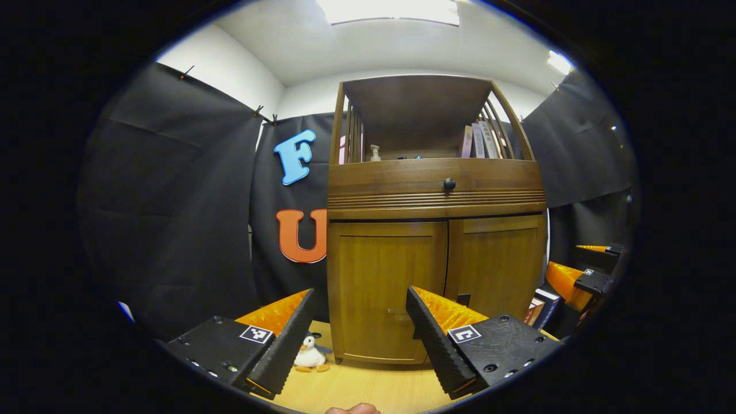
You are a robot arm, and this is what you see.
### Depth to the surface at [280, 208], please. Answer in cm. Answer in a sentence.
The z-distance from the camera to the surface at [280, 208] is 88.0 cm.

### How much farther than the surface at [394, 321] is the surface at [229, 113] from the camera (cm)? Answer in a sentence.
The difference in camera distance, the surface at [229, 113] minus the surface at [394, 321], is 30.7 cm.

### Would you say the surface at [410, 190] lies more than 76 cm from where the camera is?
Nope

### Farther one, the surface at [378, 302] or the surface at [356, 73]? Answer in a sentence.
Between the surface at [356, 73] and the surface at [378, 302], the one that lies farther from the camera is the surface at [356, 73].

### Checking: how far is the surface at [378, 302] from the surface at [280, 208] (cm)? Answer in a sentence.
The distance from the surface at [378, 302] to the surface at [280, 208] is 73.9 cm.

